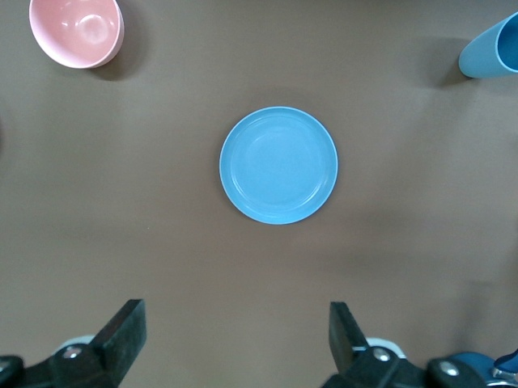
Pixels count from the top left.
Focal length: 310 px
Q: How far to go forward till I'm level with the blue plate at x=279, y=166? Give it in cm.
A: approximately 38.9 cm
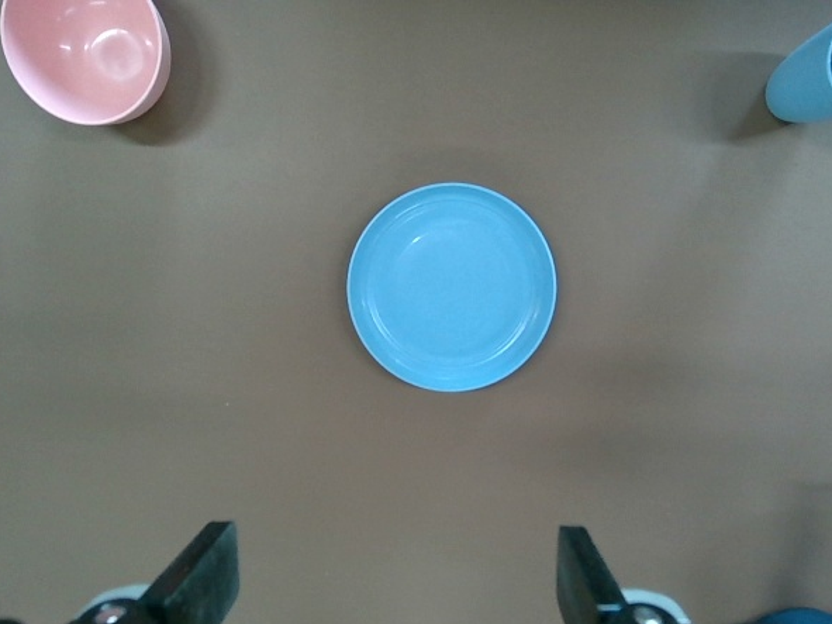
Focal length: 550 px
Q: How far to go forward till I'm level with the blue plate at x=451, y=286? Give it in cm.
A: approximately 38.1 cm
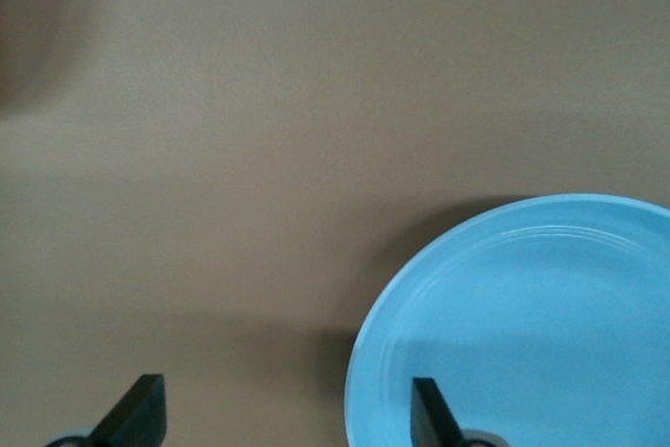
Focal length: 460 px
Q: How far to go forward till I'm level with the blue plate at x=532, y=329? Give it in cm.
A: approximately 6.0 cm
